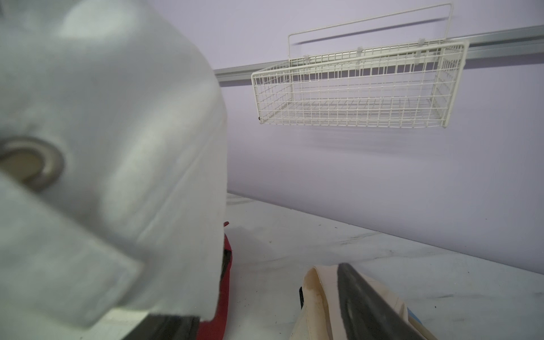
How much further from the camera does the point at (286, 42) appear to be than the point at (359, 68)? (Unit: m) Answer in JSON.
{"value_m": 0.057}
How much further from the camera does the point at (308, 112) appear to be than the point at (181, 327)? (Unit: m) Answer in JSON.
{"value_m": 0.397}
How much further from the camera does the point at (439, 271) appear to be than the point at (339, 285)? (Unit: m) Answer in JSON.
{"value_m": 0.313}
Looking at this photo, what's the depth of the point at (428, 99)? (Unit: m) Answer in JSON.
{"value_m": 0.344}
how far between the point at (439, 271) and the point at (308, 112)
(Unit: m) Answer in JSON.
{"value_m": 0.416}
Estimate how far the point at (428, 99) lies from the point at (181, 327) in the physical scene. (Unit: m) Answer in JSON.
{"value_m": 0.454}
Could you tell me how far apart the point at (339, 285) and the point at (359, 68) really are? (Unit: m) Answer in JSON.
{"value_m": 0.383}
